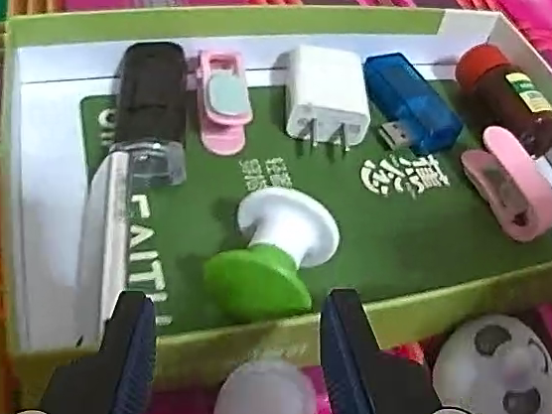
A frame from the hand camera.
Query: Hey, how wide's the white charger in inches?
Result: 1.3 in
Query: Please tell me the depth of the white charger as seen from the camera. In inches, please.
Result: 9.3 in
